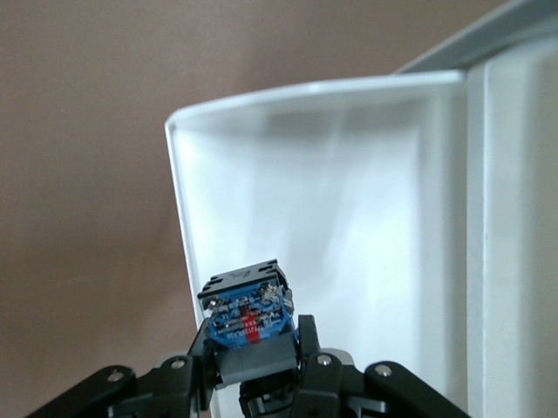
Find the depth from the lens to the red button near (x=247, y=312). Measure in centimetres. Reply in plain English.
Seen from the camera, the red button near (x=247, y=312) lies at a depth of 13.3 cm.
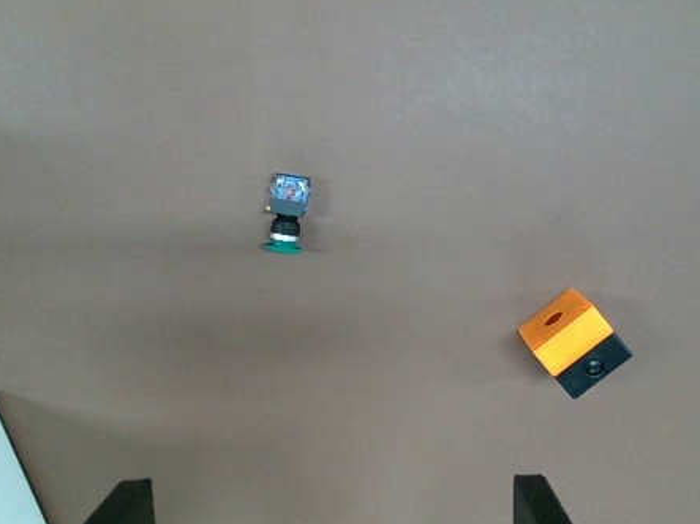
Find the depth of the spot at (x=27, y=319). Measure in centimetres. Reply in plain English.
Seen from the camera, the spot at (x=27, y=319) lies at a depth of 67.9 cm.
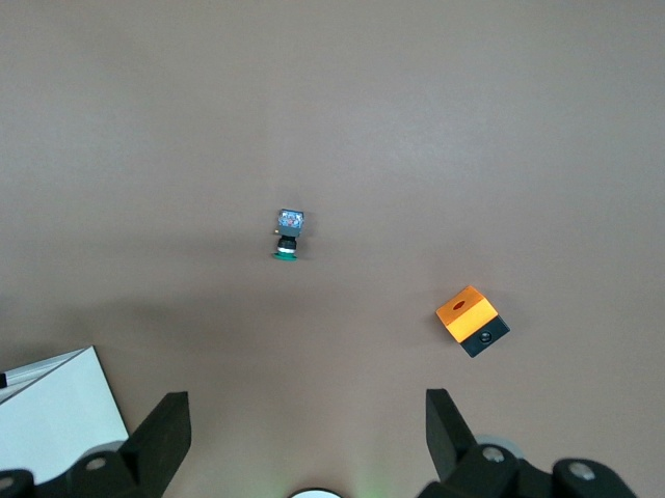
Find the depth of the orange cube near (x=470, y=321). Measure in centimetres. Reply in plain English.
Seen from the camera, the orange cube near (x=470, y=321) lies at a depth of 58.8 cm.
